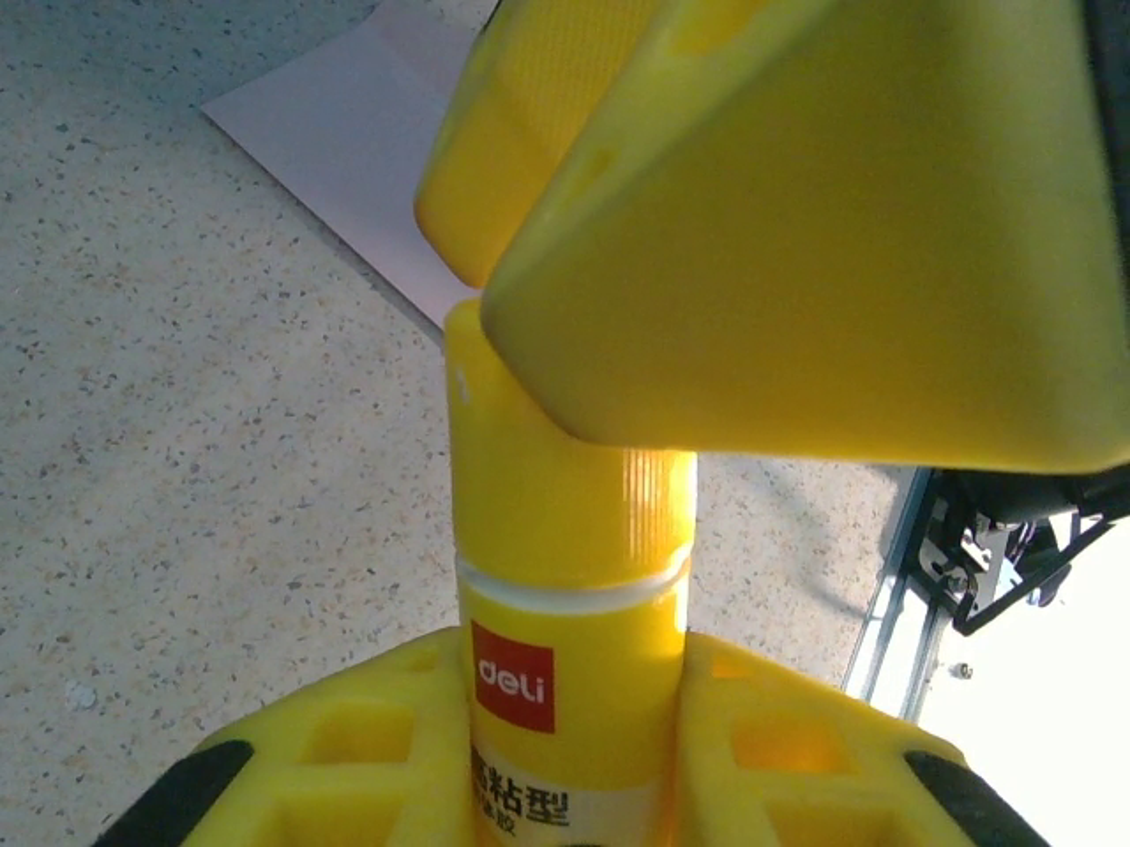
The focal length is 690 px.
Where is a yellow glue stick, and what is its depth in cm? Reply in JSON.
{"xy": [574, 530], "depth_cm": 6.2}
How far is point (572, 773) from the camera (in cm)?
6.9
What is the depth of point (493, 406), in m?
0.060
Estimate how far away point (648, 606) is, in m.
0.067
